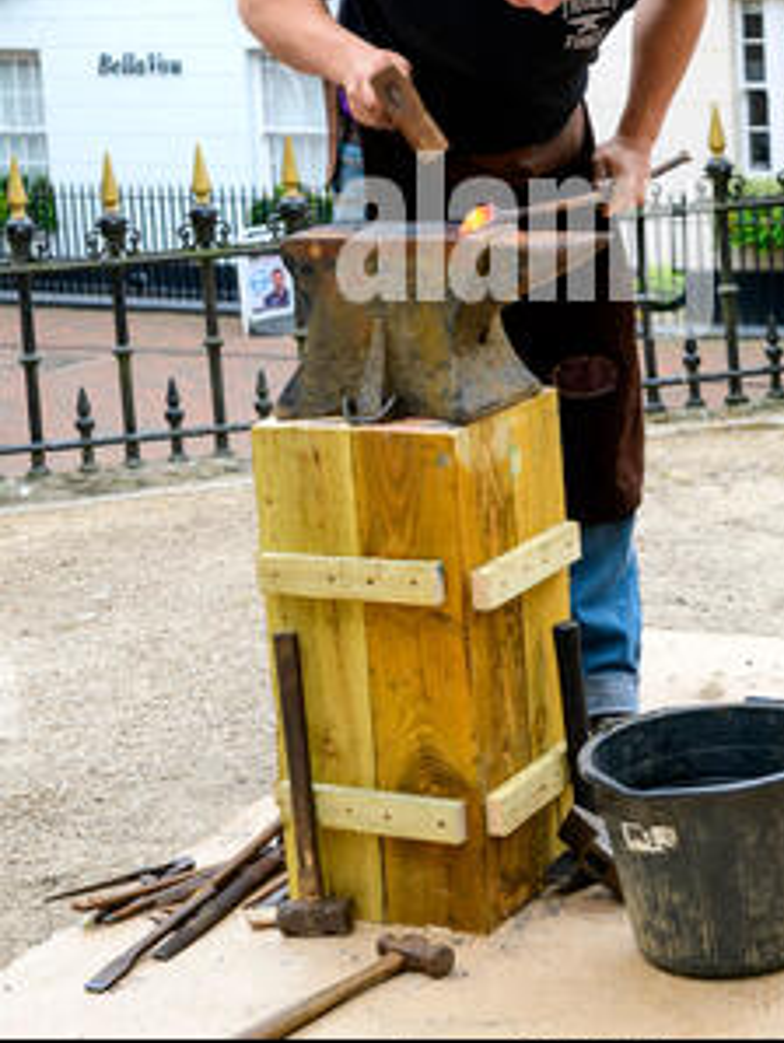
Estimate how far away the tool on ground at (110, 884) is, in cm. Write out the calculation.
Edges: (45, 900), (194, 866)
Actual size parallel to the image plane ≈ 30.1 cm
Size in pixels = √((194 − 45)² + (900 − 866)²) = 153 px
Focal length ≈ 2170 px
Depth = focal length × actual size / size in pixels = 2170 × 30.1 / 153 = 426.9 cm
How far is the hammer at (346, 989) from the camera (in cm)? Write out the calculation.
Edges: (236, 1036), (454, 953)
Actual size parallel to the image plane ≈ 36.9 cm
Size in pixels = √((454 − 236)² + (1036 − 953)²) = 233 px
Depth = focal length × actual size / size in pixels = 2170 × 36.9 / 233 = 343.7 cm
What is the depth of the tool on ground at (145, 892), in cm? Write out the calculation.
Edges: (71, 907), (214, 874)
Actual size parallel to the image plane ≈ 27.2 cm
Size in pixels = √((214 − 71)² + (907 − 874)²) = 147 px
Depth = focal length × actual size / size in pixels = 2170 × 27.2 / 147 = 401.5 cm
